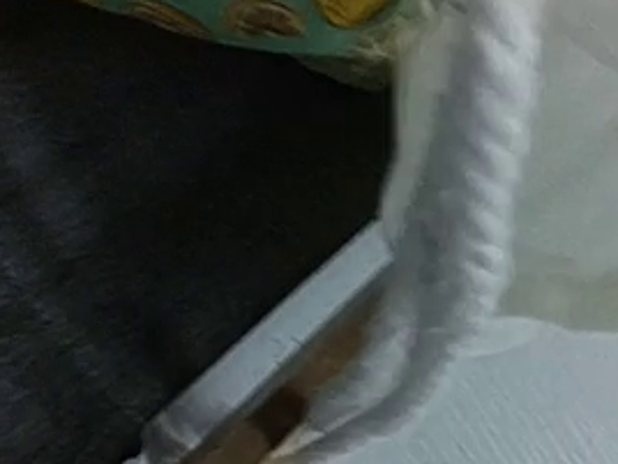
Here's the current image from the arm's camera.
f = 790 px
[request] Find the distance between the point at (194,144) and the camera. (Unit: inches) Number only.
[reply] 8.7
[request] Find the distance between the point at (434,414) and the camera. (Unit: inches) Number only.
[reply] 11.3
[request] Determine the distance from the point at (56,68) to the point at (363,93). (Unit: inches) Number only.
[reply] 3.7
